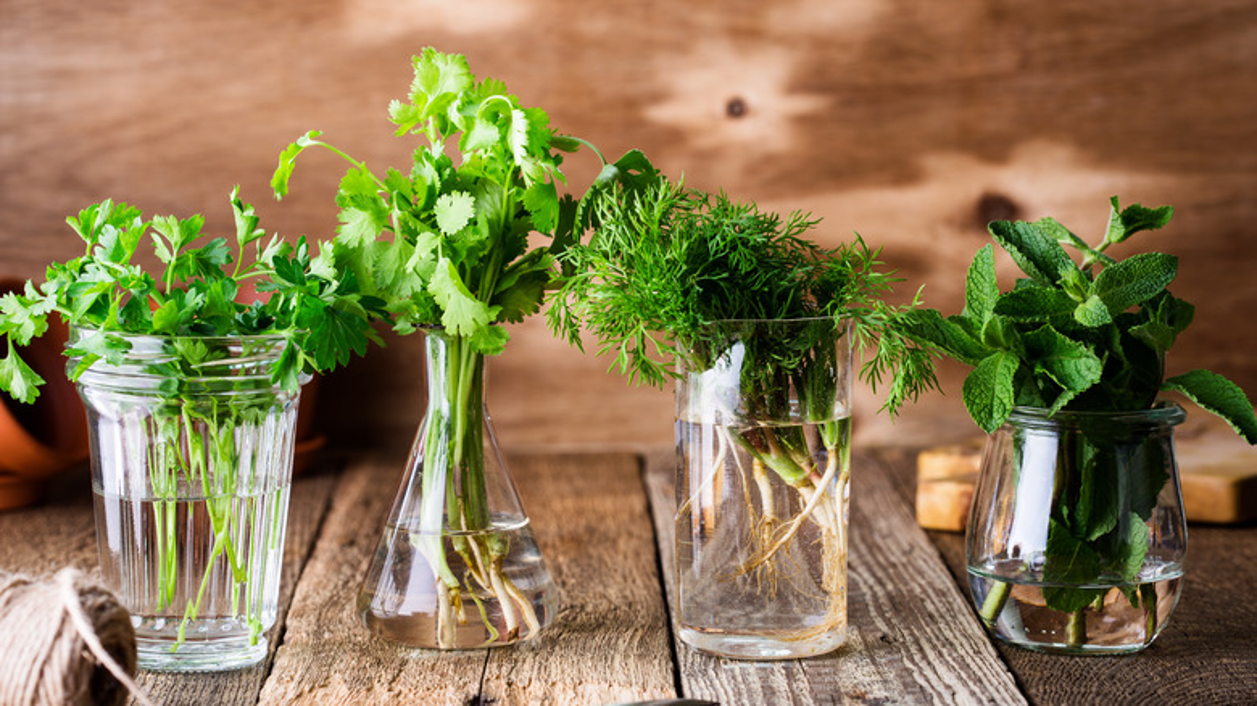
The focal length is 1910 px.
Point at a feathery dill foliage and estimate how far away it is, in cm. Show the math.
Pixel: (721, 279)
Opposite edges: (563, 253), (927, 353)
Size in the image = sqrt((927 - 563)^2 + (353 - 253)^2) = 377 px
Real size: about 14.0 cm
Distance = focal length * real size / size in the image = 1910 * 14.0 / 377 = 70.9 cm
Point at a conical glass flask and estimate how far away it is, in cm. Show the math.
Pixel: (458, 526)
Opposite edges: (452, 336), (458, 648)
Size in the image = sqrt((458 - 452)^2 + (648 - 336)^2) = 312 px
Real size: about 12.0 cm
Distance = focal length * real size / size in the image = 1910 * 12.0 / 312 = 73.5 cm
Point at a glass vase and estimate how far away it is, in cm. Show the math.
Pixel: (189, 490)
Opposite edges: (173, 339), (208, 668)
Size in the image = sqrt((208 - 173)^2 + (668 - 339)^2) = 331 px
Real size: about 12.2 cm
Distance = focal length * real size / size in the image = 1910 * 12.2 / 331 = 70.4 cm
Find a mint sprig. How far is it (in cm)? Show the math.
Pixel: (1074, 326)
Opposite edges: (912, 313), (1241, 390)
Size in the image = sqrt((1241 - 912)^2 + (390 - 313)^2) = 338 px
Real size: about 12.6 cm
Distance = focal length * real size / size in the image = 1910 * 12.6 / 338 = 71.2 cm
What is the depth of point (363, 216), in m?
0.698
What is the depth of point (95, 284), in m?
0.675
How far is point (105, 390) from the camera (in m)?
0.698
